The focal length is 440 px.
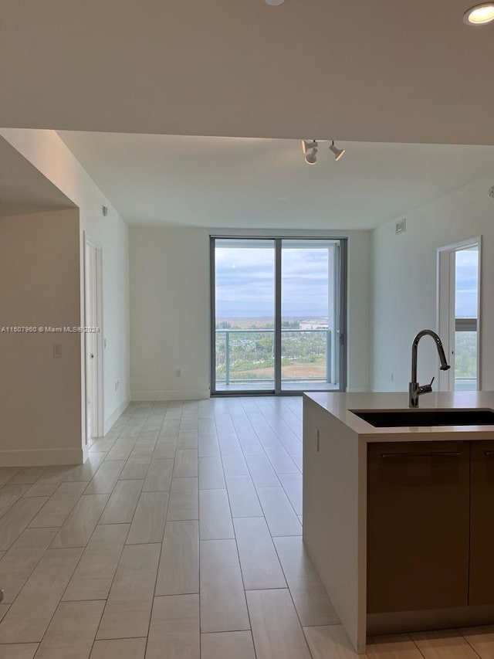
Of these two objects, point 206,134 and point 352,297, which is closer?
point 206,134

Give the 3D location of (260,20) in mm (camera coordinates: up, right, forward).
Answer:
(1145, 50, 1645)

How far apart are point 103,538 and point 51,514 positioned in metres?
0.57

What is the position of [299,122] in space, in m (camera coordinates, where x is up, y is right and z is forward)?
(1.18, 0.30, 2.53)

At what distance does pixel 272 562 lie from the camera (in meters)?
2.44

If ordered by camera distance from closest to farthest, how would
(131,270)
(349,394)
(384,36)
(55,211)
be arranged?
(384,36) → (349,394) → (55,211) → (131,270)

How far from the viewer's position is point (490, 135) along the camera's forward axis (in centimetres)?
270

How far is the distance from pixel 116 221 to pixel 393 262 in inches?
158

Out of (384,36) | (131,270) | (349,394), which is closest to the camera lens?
(384,36)

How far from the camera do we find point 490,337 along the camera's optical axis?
4.19 m

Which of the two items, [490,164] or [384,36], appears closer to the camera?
[384,36]

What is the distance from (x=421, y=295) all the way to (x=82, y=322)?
4.09 metres

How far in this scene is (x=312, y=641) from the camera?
184 centimetres

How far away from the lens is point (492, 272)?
4172 mm

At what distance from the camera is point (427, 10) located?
159 centimetres

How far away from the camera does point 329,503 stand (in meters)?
2.14

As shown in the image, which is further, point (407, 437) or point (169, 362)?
point (169, 362)

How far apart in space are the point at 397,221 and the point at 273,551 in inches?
205

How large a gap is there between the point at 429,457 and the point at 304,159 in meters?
2.91

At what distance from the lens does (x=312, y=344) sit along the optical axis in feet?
25.3

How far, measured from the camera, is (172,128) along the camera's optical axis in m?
2.59

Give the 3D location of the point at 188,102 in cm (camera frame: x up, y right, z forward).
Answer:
(117, -30, 228)

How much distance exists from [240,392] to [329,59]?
6.03 m
